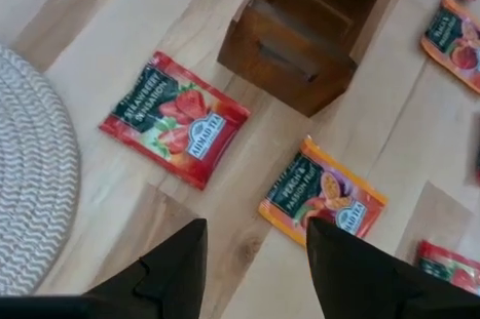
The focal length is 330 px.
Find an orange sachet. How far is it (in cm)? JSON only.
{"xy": [324, 202], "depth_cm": 22.6}
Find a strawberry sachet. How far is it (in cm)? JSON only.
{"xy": [173, 118], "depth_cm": 21.3}
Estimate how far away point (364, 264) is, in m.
0.072
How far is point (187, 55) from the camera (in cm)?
22.8
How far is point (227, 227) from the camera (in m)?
0.214
